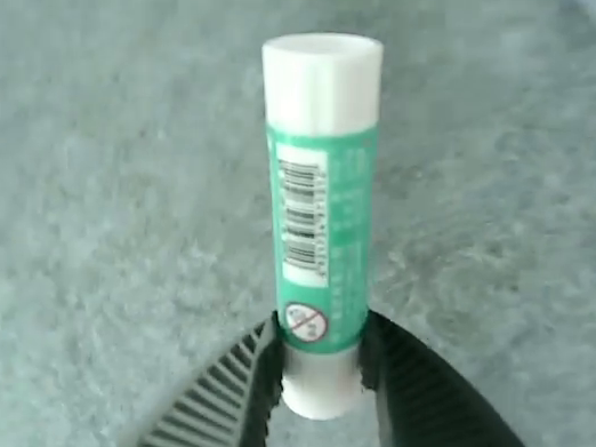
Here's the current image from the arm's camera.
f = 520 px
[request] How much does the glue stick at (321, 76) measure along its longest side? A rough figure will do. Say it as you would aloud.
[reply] Nine centimetres
